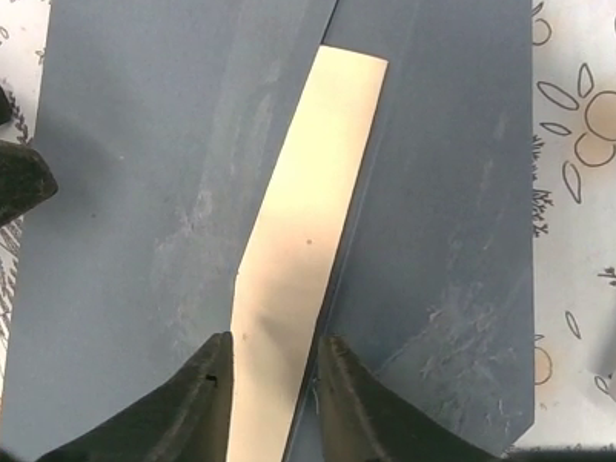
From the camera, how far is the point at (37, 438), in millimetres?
210
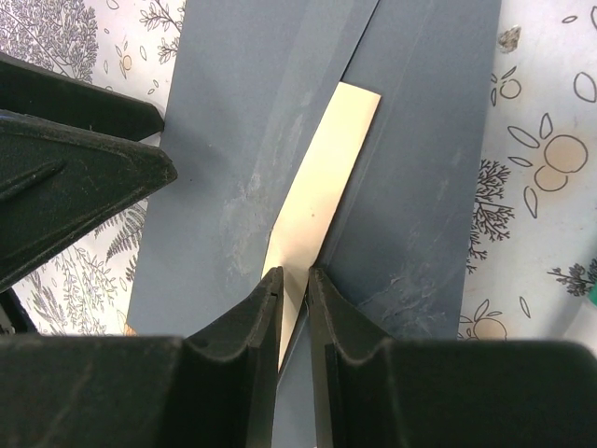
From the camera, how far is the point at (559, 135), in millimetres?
104
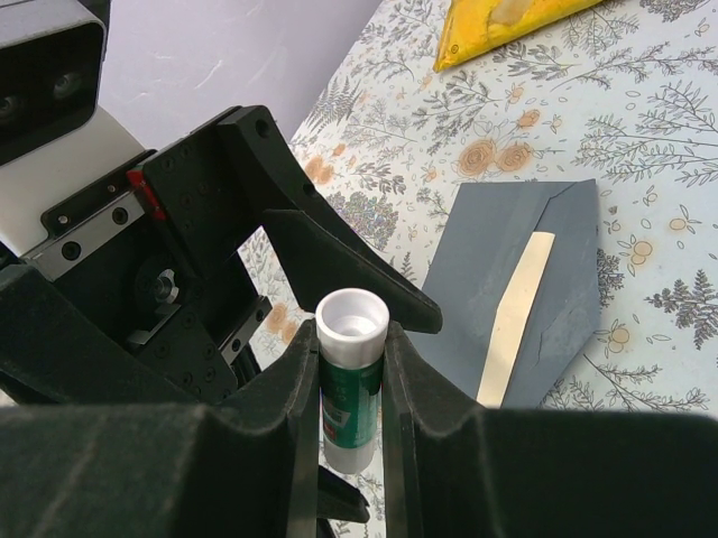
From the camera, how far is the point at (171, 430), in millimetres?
32
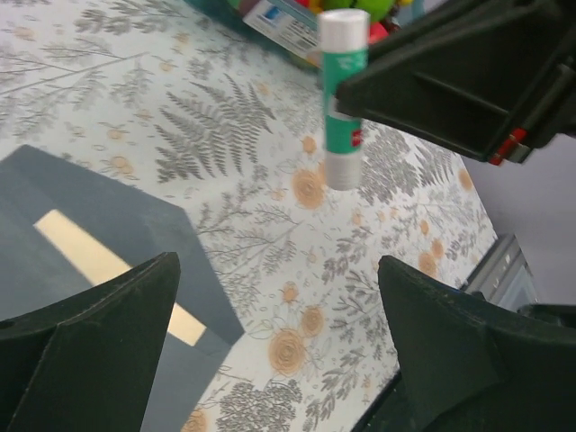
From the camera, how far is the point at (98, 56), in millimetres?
293
